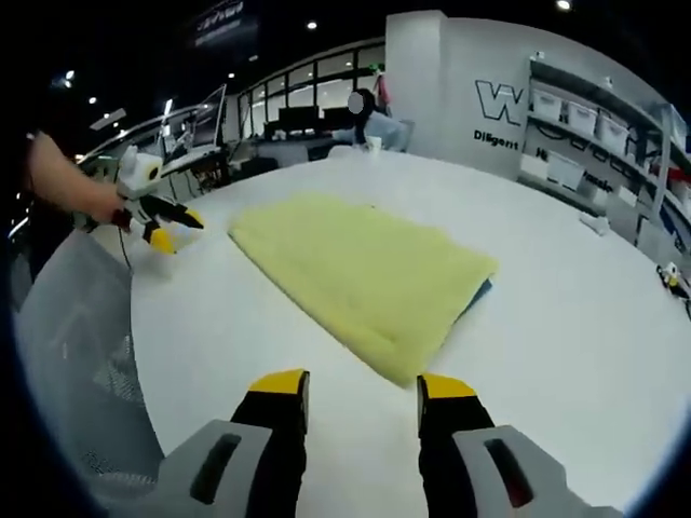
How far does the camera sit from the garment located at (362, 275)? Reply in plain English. From where the picture was taken, the garment located at (362, 275) is about 0.25m away.
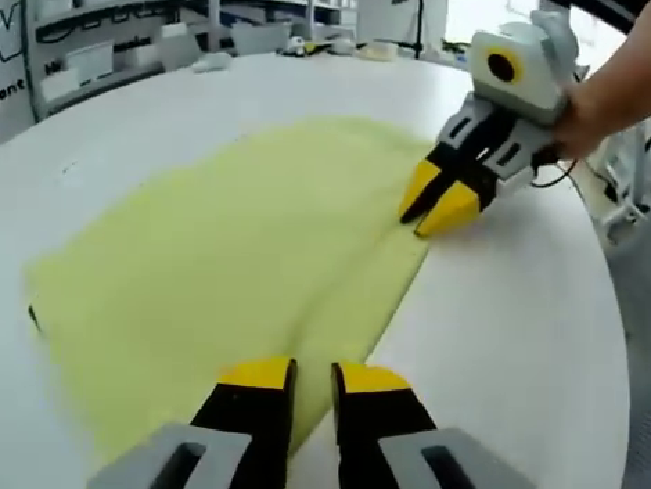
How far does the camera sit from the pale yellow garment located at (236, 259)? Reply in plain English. From where the picture was taken, the pale yellow garment located at (236, 259) is about 0.17m away.
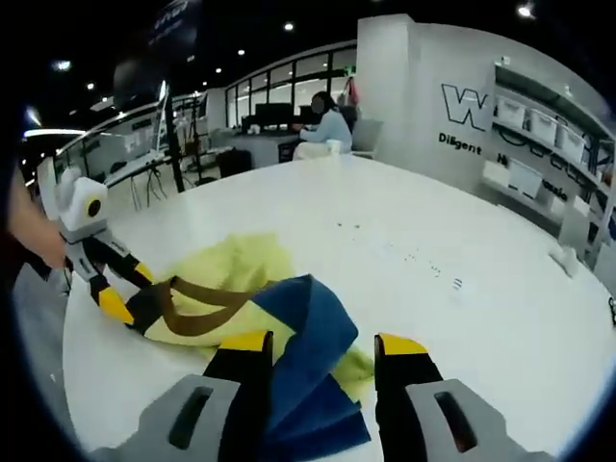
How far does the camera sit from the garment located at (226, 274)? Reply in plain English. From where the picture was taken, the garment located at (226, 274) is about 0.21m away.
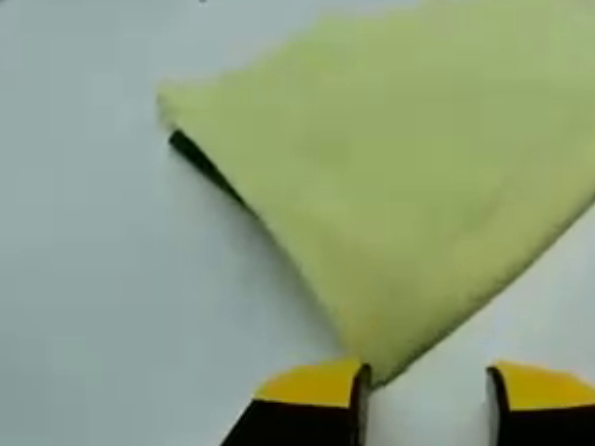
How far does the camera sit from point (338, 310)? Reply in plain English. From where the picture was taken, point (338, 310) is about 0.14m away.
